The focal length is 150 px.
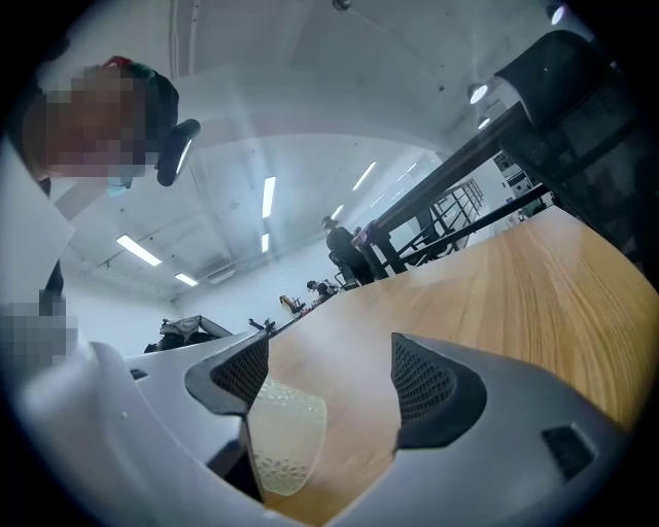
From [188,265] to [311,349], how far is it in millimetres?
5164

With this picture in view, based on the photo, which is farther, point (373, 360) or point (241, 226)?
point (241, 226)

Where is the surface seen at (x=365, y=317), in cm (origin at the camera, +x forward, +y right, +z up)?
(44.8, 10.3, -17.2)

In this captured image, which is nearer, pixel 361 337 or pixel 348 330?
pixel 361 337

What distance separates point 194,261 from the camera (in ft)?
11.967

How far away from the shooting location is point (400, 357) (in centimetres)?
7.3

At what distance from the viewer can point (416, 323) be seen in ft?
0.857

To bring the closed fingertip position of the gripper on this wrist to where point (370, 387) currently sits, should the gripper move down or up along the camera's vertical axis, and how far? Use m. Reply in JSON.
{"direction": "down", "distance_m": 0.127}

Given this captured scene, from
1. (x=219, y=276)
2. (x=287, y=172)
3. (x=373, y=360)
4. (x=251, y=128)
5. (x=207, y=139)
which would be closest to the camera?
(x=373, y=360)

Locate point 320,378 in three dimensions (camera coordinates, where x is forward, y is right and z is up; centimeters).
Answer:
(26.8, -2.1, -23.8)

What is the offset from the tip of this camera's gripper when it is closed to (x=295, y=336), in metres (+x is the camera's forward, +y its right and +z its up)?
(0.595, -0.169, -0.315)

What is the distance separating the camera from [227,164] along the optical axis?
2145mm

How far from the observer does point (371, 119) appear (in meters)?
1.481

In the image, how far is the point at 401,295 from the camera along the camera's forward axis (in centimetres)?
42.9

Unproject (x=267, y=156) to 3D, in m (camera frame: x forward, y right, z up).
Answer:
(2.526, -1.225, 1.990)

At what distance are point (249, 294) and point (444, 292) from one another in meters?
5.796

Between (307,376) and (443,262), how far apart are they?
0.502 meters

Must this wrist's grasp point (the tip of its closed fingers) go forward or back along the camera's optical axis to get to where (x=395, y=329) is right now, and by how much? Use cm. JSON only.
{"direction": "forward", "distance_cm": 18.0}

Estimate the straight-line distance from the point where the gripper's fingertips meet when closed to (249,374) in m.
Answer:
0.055

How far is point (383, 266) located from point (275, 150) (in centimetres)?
300.1

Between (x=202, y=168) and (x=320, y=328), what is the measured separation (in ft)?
9.936

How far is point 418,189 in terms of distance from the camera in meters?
0.546

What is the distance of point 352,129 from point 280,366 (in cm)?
221.2

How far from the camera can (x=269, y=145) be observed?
7.678 feet

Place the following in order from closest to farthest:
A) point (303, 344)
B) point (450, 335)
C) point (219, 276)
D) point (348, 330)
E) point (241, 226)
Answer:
point (450, 335), point (348, 330), point (303, 344), point (241, 226), point (219, 276)

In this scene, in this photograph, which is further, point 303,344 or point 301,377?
point 303,344

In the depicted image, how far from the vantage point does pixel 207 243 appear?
3465mm
